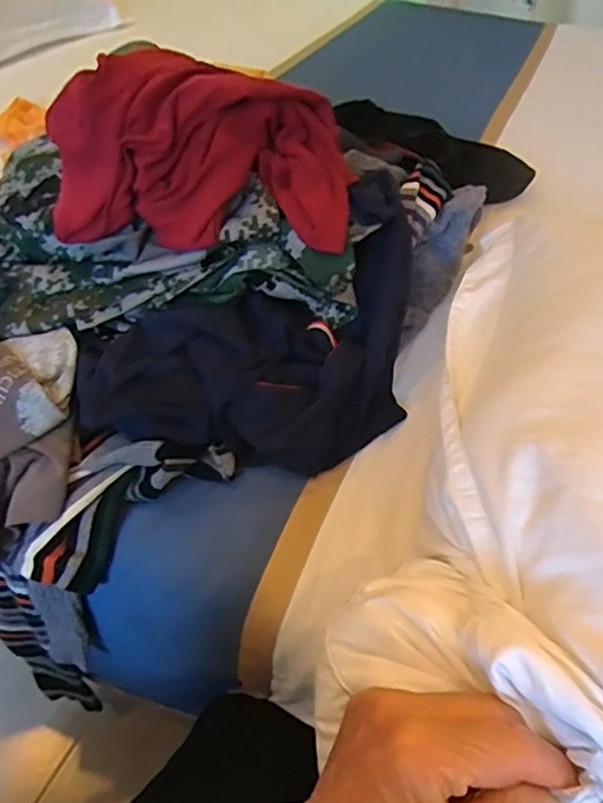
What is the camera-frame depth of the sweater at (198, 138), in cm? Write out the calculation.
Edge pixels: (47, 136), (339, 140)
Physical size across the view ≈ 27.0 cm
Size in the image = √((339 - 47)² + (140 - 136)²) = 292 px
Focal length ≈ 600 px
Depth = focal length · physical size / size in the image = 600 · 27.0 / 292 = 55.5 cm
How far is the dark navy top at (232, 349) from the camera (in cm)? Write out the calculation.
Edge pixels: (78, 424), (410, 228)
Physical size across the view ≈ 36.7 cm
Size in the image = √((410 - 78)² + (424 - 228)²) = 386 px
Depth = focal length · physical size / size in the image = 600 · 36.7 / 386 = 57.0 cm
